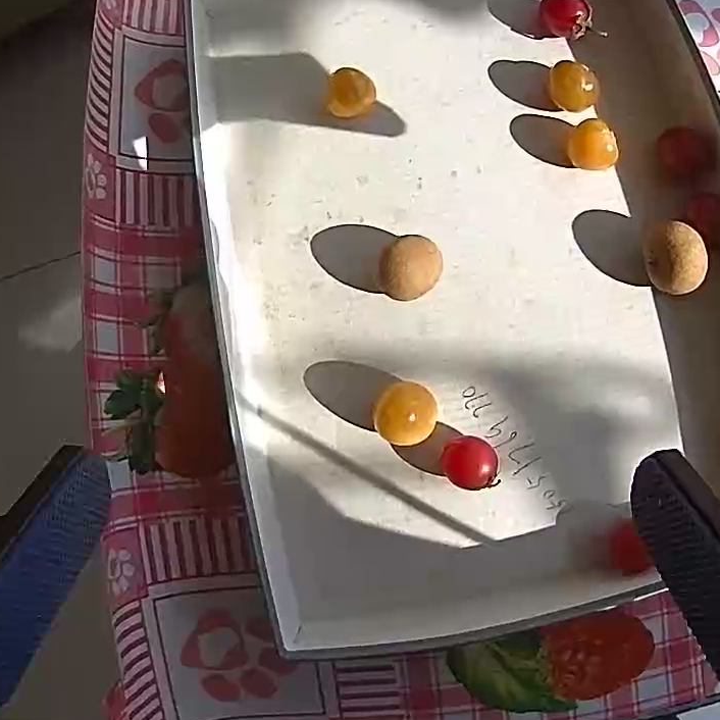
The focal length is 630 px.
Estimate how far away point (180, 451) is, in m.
0.239
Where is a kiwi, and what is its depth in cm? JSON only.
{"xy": [409, 266], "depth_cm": 22.7}
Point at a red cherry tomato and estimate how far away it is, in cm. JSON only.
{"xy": [465, 459], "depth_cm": 21.7}
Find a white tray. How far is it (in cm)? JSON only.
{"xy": [540, 345], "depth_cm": 23.8}
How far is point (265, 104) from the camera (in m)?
0.273
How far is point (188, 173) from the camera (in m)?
0.269
